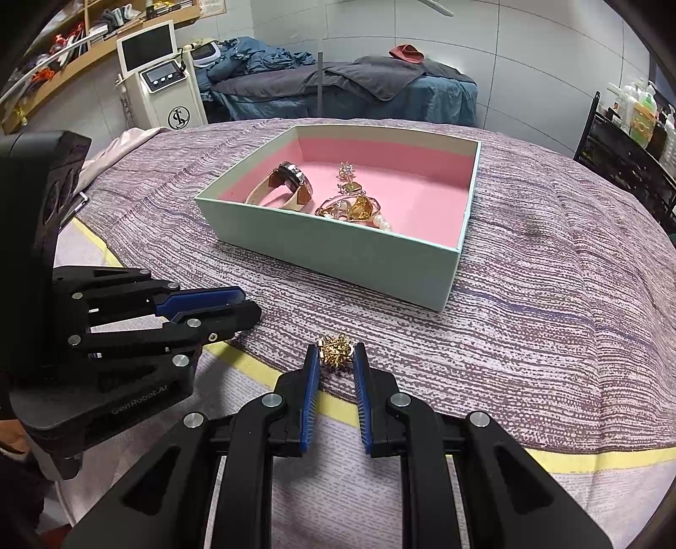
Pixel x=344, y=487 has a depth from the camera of 0.087 m.
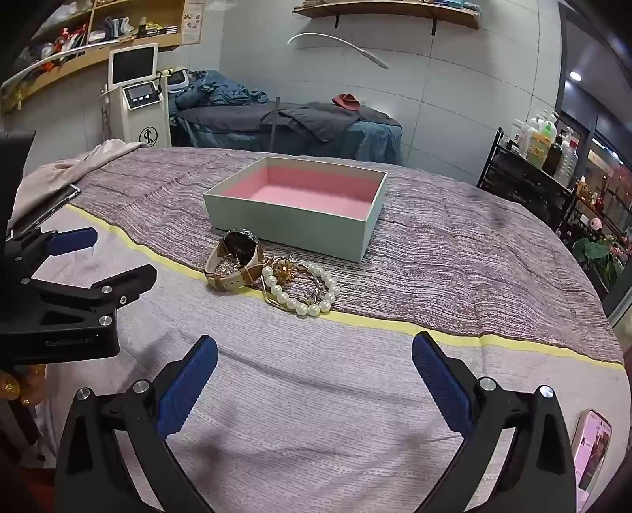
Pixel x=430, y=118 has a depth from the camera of 1.046 m.
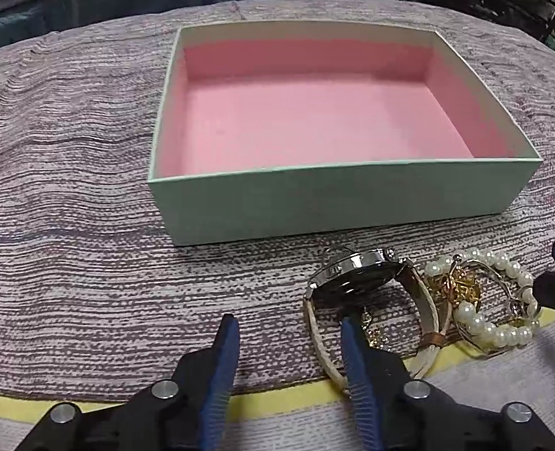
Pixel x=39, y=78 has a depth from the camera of 0.241 m.
